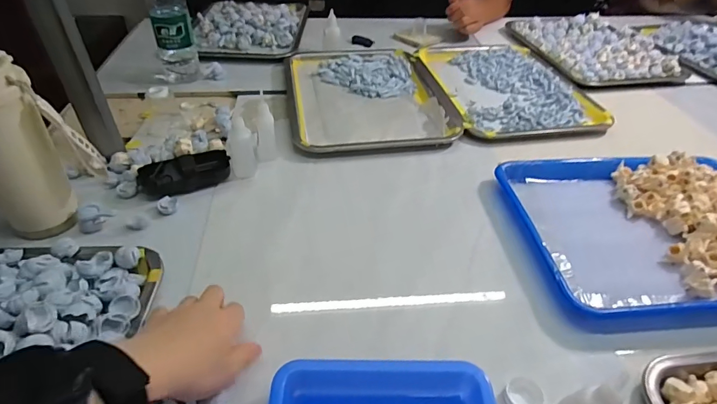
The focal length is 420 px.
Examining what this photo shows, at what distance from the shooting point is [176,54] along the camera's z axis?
759 millimetres

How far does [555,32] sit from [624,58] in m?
0.169

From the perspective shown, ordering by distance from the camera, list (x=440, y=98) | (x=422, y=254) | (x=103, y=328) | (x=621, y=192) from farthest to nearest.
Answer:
(x=440, y=98) > (x=621, y=192) > (x=422, y=254) > (x=103, y=328)

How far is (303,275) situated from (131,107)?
1.676 ft

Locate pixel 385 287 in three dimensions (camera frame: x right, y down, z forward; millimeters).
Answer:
(29, 90, 439)

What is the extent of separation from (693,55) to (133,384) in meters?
1.116

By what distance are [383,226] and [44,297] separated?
335 millimetres

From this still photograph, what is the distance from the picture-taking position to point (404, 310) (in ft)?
1.346

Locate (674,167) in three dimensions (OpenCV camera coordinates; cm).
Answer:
(41.7, -4.6, 55.1)

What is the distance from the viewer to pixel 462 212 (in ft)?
1.738

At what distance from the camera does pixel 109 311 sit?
36.4cm

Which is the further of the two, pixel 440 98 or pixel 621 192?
pixel 440 98

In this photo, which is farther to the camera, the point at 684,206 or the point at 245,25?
the point at 245,25

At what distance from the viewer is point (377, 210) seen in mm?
525

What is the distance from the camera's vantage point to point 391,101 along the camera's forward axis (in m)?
0.742

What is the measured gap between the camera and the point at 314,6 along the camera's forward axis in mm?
1904

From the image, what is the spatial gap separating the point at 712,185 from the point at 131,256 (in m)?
0.685

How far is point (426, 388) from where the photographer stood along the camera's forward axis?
1.127ft

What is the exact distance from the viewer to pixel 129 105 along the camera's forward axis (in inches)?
28.89

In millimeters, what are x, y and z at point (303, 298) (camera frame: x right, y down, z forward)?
(-55, 96, 417)

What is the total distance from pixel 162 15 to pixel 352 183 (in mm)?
454

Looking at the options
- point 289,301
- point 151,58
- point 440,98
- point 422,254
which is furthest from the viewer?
point 151,58

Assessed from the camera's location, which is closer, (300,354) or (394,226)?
(300,354)
